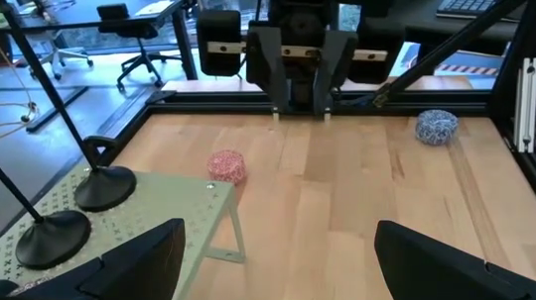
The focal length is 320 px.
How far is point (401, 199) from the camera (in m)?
0.483
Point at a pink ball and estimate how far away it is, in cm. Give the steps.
Pixel: (226, 166)
Endpoints: (207, 167), (245, 167)
Span in the image = 245 - 207 = 38 px
Actual span ≈ 6.3 cm
Depth = focal length · actual span / span in the image = 320 · 6.3 / 38 = 53.1 cm
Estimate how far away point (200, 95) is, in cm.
79.1
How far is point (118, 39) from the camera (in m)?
3.646
